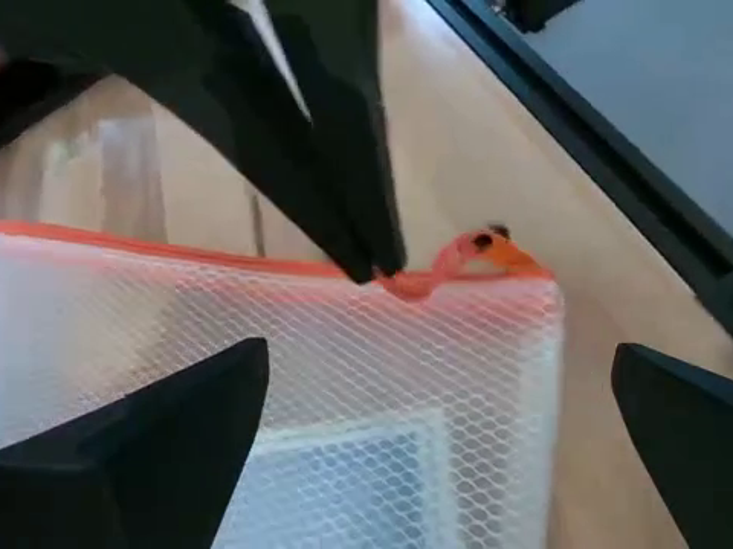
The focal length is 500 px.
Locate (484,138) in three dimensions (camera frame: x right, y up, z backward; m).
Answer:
(0.054, 0.062, -0.223)

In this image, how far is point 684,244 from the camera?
163mm

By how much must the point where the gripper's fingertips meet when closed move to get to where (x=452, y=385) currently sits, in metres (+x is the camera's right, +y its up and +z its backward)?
(0.014, -0.020, -0.068)

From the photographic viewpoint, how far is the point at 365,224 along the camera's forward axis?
0.387ft

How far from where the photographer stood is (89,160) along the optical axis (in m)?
0.35

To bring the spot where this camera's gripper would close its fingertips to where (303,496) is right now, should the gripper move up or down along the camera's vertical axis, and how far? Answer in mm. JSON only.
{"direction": "down", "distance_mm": 58}

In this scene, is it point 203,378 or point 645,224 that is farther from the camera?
point 645,224

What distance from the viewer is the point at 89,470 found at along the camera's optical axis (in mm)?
57

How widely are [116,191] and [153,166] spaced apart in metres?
0.03

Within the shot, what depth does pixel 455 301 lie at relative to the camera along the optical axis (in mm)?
190

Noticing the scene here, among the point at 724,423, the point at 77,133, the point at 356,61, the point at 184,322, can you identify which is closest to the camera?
the point at 724,423

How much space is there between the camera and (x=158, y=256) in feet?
0.81

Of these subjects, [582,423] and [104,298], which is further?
[104,298]

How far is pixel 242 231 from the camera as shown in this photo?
0.25 metres

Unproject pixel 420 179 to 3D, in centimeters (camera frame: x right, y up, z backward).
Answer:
(2.5, 4.4, -22.8)

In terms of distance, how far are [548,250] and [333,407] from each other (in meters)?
0.10

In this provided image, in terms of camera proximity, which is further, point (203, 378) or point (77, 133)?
point (77, 133)

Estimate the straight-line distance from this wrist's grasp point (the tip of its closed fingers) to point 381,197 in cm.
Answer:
4.1

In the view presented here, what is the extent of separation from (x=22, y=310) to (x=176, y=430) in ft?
0.77

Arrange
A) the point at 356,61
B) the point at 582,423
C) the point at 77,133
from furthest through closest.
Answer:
1. the point at 77,133
2. the point at 582,423
3. the point at 356,61

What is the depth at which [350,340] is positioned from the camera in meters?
0.20

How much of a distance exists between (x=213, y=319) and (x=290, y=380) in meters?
0.05

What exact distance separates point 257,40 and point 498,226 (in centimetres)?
12.6

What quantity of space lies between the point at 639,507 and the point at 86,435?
150mm

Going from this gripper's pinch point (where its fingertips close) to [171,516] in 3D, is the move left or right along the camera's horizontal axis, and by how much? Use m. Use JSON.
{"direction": "left", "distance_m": 0.045}

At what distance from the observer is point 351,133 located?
109 mm

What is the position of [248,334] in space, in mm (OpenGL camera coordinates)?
(-49, -25, -212)
